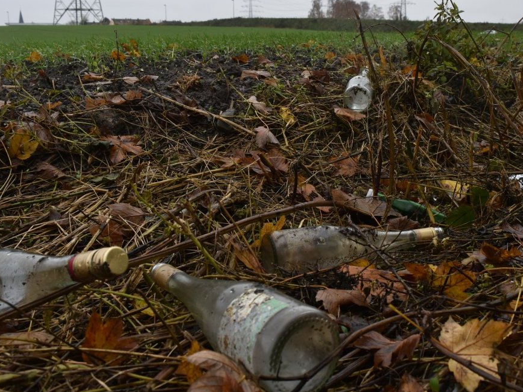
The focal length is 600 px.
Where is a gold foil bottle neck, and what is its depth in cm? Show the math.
Position in the image: (99, 264)
Opposite edges: (70, 270), (127, 258)
Span in pixels = sqrt((127 - 70)^2 + (270 - 258)^2) = 58 px
True span: about 7.1 cm
Distance = focal length * true span / span in pixels = 600 * 7.1 / 58 = 73.4 cm
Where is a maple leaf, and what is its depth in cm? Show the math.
Position in the image: (473, 347)
Opposite edges: (462, 386), (480, 321)
Span in pixels = sqrt((480 - 462)^2 + (386 - 321)^2) = 67 px
True span: about 7.9 cm
Distance = focal length * true span / span in pixels = 600 * 7.9 / 67 = 70.7 cm
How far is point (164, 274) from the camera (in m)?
0.832
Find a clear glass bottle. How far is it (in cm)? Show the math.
Position in the image: (257, 328)
Opposite edges: (152, 268), (333, 371)
Span in pixels = sqrt((333 - 152)^2 + (371 - 268)^2) = 208 px
True span: about 24.0 cm
Distance = focal length * true span / span in pixels = 600 * 24.0 / 208 = 69.2 cm
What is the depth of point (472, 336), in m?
0.709
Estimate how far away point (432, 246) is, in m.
1.017
